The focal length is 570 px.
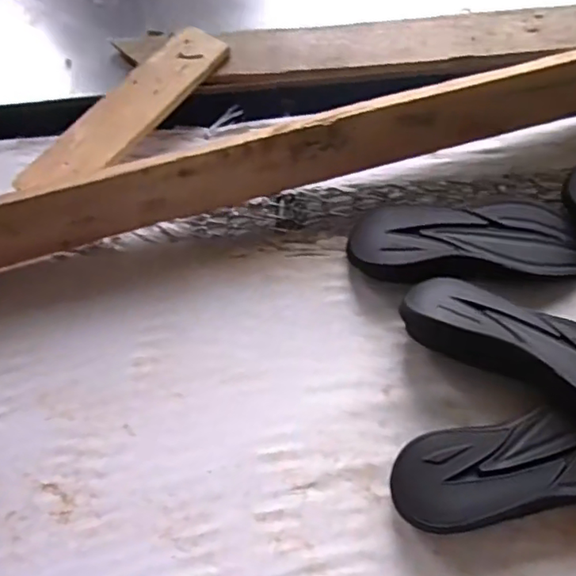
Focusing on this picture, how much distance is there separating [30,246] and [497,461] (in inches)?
23.14

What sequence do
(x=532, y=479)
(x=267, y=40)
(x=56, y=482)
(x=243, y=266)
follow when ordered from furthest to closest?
(x=267, y=40)
(x=243, y=266)
(x=56, y=482)
(x=532, y=479)

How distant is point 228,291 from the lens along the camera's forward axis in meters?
0.716

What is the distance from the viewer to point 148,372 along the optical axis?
0.686 metres

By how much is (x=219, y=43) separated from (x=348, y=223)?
30.8 cm

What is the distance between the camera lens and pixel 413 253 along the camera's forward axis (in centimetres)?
66.6

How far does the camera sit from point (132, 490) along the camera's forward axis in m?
0.624

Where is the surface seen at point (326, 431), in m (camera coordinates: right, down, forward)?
(0.043, 0.160, 0.632)

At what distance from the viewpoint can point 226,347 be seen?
69.3 cm

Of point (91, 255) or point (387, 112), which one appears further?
point (91, 255)

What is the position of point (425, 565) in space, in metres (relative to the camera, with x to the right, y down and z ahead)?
(0.138, 0.277, 0.558)

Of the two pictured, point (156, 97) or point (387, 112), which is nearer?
point (387, 112)

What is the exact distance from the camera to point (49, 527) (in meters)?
0.607

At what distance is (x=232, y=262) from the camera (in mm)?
724

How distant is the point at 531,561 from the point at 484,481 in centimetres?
9.8

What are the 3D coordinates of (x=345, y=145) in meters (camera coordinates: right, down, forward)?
(0.072, -0.177, 0.708)

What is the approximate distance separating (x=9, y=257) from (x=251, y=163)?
0.316 m

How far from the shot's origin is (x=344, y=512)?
1.934ft

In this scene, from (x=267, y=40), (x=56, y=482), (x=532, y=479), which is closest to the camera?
(x=532, y=479)

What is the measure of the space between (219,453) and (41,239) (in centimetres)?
33.7

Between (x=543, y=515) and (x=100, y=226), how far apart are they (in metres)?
0.610

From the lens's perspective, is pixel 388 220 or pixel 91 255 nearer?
pixel 388 220

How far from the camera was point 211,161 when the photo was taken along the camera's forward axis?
0.680 m
